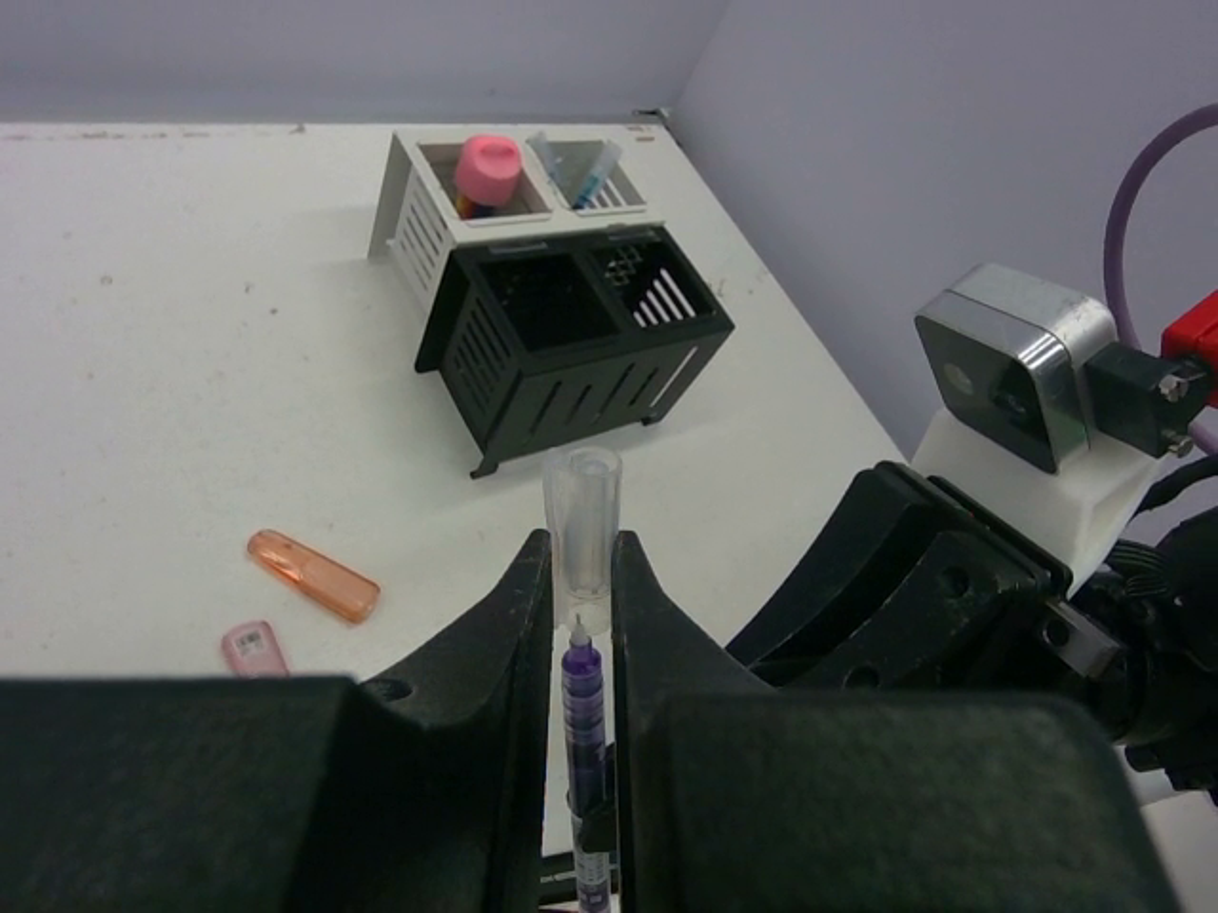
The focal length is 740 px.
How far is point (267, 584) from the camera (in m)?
0.454
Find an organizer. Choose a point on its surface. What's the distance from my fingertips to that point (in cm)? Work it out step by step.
Where the fingertips would meet: at (579, 585), depth: about 14.8 cm
Organizer: at (598, 324), depth: about 52.3 cm
Forward = object depth - fingertip depth = 52.3 - 14.8 = 37.5 cm
Right of the fingertips: about -0.7 cm
Down from the fingertips: about -12.1 cm
Total distance = sqrt(forward^2 + right^2 + down^2) = sqrt(37.5^2 + (-0.7)^2 + (-12.1)^2) = 39.4 cm
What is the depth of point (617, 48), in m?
0.844
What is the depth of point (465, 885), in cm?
6.5
